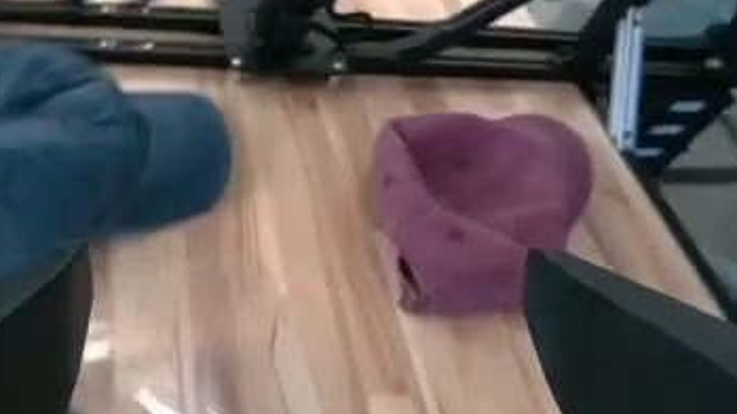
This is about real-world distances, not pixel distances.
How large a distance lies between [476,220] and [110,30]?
1.315 feet

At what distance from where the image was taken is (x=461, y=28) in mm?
734

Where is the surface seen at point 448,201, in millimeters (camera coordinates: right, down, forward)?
(69, -6, 636)

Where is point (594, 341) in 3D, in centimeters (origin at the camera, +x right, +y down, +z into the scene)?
(2.9, 1.7, 9.5)

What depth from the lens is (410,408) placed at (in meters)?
0.523

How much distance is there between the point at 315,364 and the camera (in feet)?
1.702

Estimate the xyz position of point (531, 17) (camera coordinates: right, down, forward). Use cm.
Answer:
(20.1, -24.0, 88.8)

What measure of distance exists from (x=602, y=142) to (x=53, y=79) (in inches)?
22.99

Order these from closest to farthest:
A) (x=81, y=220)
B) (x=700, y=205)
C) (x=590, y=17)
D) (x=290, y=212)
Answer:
(x=81, y=220), (x=290, y=212), (x=590, y=17), (x=700, y=205)

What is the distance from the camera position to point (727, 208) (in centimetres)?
223.5

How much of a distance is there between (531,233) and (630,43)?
12.67 inches

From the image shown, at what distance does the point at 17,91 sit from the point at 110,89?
2.78 inches

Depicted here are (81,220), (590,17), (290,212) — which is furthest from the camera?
(590,17)

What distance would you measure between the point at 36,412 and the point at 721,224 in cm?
233.8

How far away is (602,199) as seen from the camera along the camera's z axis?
2.418 ft

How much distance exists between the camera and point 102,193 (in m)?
0.484

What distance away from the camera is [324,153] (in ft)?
2.151

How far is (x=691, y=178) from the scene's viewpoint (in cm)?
227.9

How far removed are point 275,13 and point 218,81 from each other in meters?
0.089

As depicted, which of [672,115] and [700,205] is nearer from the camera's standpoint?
[672,115]

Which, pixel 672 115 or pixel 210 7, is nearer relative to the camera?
pixel 210 7

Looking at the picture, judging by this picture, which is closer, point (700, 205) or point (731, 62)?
point (731, 62)

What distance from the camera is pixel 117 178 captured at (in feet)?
1.625
